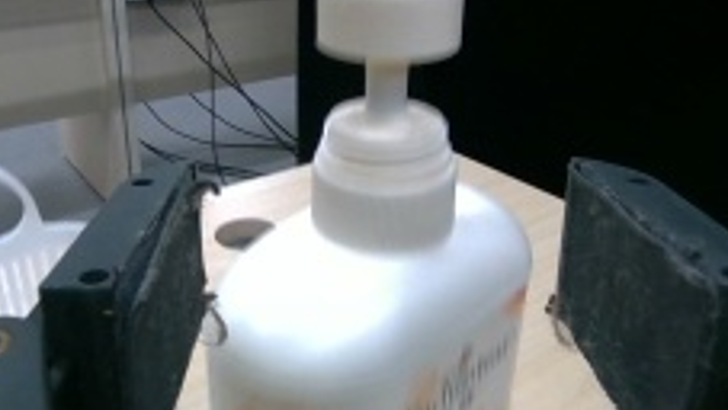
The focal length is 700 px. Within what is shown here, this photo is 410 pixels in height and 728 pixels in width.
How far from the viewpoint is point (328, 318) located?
0.519ft

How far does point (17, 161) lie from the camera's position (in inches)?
83.65

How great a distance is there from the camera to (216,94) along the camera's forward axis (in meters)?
1.892

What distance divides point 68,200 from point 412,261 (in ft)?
6.362

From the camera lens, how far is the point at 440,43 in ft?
0.500

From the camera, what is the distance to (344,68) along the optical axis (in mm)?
1557

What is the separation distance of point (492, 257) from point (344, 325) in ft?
0.155

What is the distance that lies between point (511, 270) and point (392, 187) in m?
0.047

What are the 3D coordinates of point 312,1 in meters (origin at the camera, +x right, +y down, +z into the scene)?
(-0.111, -0.439, 1.471)

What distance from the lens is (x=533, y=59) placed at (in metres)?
1.361

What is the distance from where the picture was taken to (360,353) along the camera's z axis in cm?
15.6

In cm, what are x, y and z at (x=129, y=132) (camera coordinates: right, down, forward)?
(-60.3, -18.6, 175.7)

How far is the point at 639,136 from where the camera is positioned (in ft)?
4.092

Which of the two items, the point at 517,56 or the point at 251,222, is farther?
the point at 517,56

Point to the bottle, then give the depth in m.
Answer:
[373, 385], 0.157 m

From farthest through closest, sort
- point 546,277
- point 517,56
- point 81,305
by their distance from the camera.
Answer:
point 517,56, point 546,277, point 81,305

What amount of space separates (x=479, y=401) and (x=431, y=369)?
0.036 meters

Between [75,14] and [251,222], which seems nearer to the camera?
[251,222]
